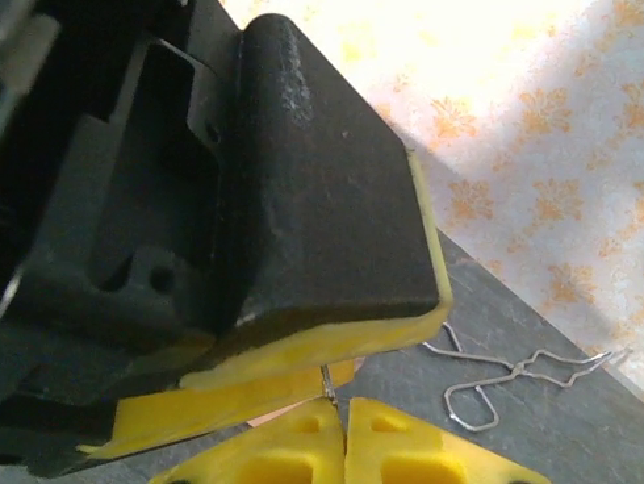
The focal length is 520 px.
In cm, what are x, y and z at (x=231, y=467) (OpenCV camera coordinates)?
(-1.2, 3.0, 7.0)

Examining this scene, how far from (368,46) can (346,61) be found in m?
0.034

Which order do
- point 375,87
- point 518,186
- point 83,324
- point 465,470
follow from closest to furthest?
point 83,324 < point 465,470 < point 518,186 < point 375,87

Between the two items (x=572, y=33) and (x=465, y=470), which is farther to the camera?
(x=572, y=33)

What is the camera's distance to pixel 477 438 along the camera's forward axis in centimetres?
37.4

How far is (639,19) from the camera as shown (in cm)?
44.0

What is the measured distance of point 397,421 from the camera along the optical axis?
82 millimetres

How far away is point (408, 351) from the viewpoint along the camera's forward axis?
40.5cm

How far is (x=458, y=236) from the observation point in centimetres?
59.9

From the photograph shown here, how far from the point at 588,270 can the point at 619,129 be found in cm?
15.1

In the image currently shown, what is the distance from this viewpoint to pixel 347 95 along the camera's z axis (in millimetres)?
90

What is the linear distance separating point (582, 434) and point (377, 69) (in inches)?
16.77

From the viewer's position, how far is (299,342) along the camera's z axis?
0.211ft

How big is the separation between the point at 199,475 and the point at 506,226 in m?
0.548

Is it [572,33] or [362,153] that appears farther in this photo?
[572,33]

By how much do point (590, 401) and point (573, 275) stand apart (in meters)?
0.137

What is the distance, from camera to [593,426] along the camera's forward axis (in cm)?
44.8

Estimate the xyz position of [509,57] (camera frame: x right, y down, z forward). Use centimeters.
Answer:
(19.0, -18.7, 50.7)

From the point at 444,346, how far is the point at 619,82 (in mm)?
299

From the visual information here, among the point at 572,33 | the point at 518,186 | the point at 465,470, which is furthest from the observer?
the point at 518,186

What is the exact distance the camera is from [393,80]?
577 millimetres

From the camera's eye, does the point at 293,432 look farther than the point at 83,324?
Yes

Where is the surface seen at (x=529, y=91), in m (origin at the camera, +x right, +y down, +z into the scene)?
(0.211, -0.153, 0.508)
